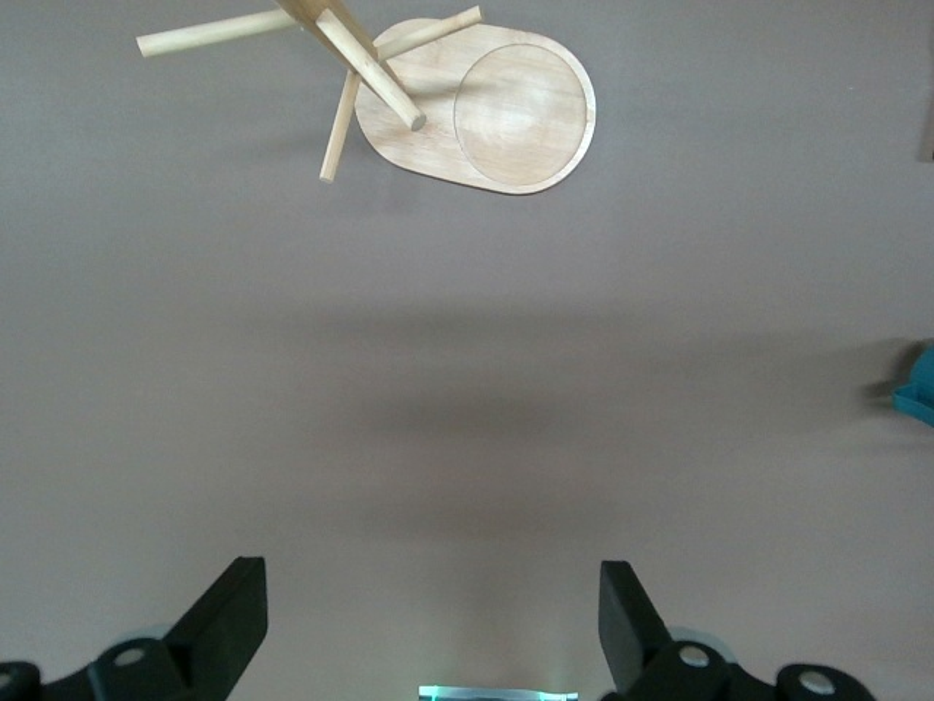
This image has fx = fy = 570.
tool tip to the rack @ column 504, row 124 ... 17.3 inches
